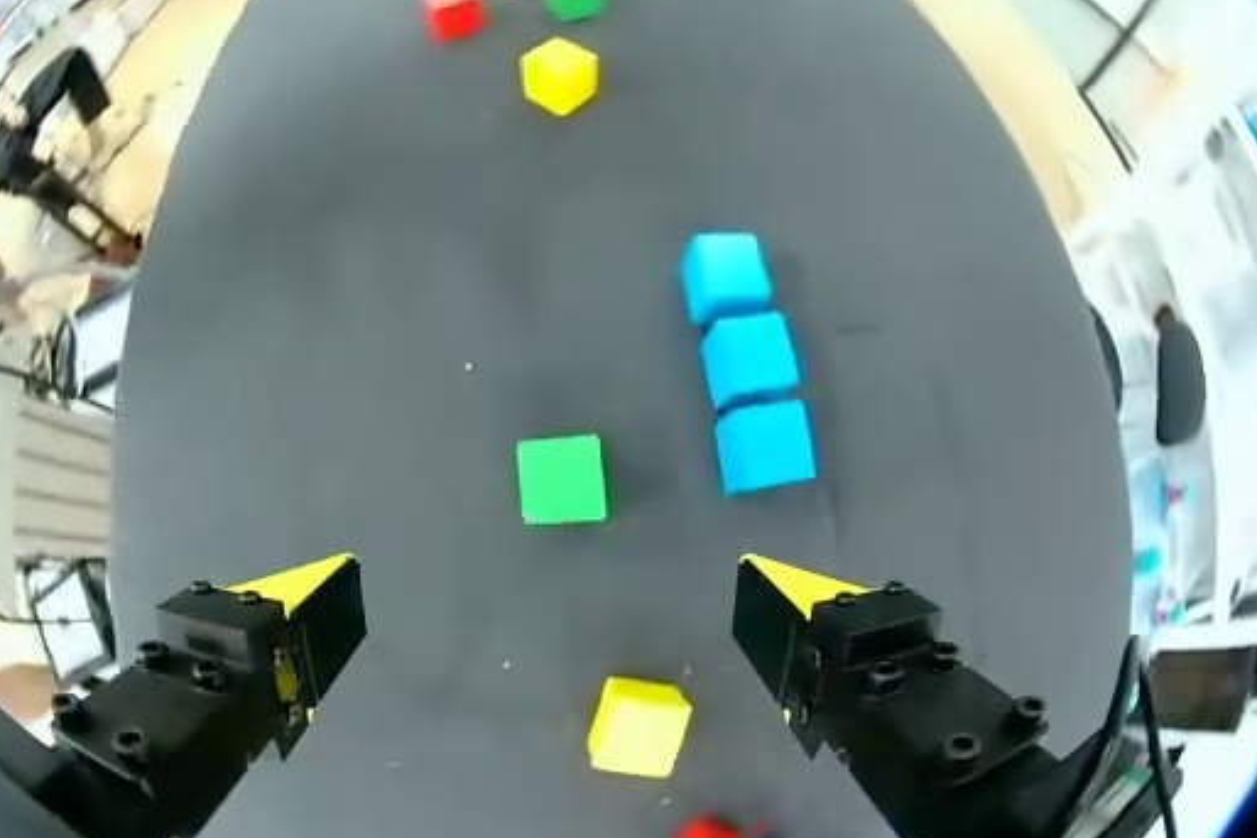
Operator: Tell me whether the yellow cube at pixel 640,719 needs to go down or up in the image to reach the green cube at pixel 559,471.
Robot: up
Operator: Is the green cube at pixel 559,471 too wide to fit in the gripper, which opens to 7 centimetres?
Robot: Nope.
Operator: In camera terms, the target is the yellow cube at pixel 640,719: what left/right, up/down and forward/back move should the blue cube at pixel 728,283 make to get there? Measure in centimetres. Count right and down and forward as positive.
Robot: -4.1, 16.3, -5.0
